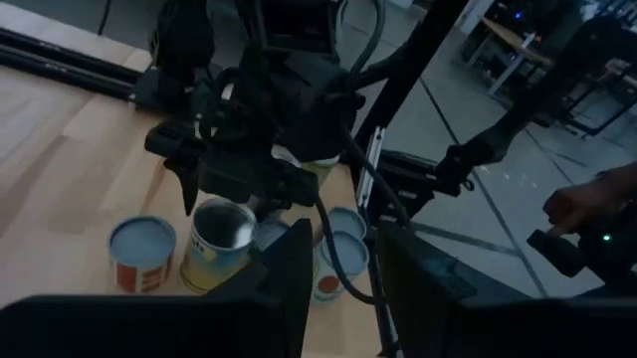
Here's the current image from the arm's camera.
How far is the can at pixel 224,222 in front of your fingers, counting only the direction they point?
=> 21.5 cm
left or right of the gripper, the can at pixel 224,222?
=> left
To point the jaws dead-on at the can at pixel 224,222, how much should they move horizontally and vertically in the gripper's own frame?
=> 11.5 cm left, then 10.4 cm down
